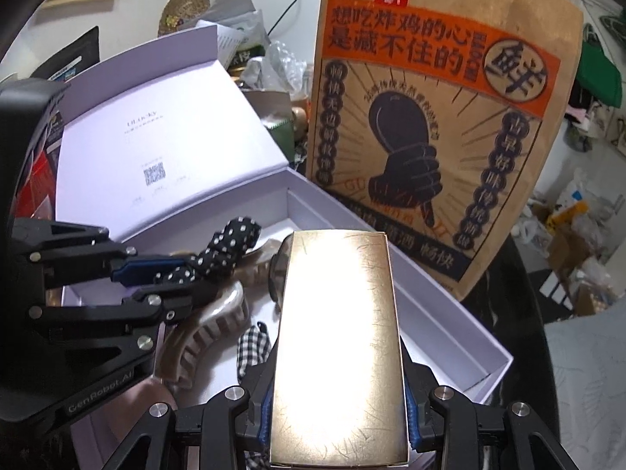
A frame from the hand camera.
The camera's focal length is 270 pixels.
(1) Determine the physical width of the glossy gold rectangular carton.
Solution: 1.7 inches
